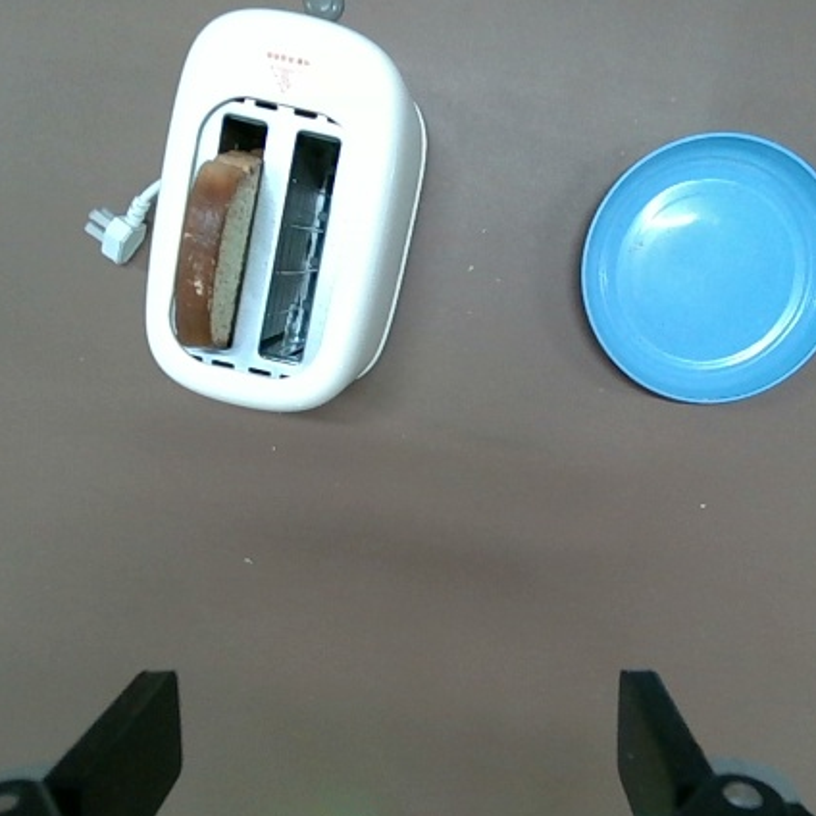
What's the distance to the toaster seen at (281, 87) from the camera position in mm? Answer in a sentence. The toaster appears at a camera distance of 400 millimeters.
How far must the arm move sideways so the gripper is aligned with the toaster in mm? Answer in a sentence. The sideways correction needed to align the end effector with the toaster is 80 millimeters left.
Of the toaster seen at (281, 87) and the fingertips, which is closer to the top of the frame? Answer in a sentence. The toaster seen at (281, 87) is closer to the top edge than the fingertips.
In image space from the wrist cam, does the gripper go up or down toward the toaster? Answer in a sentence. Seen from the hand camera, aiming at the toaster calls for a shift up.
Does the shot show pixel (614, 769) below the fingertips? Yes.
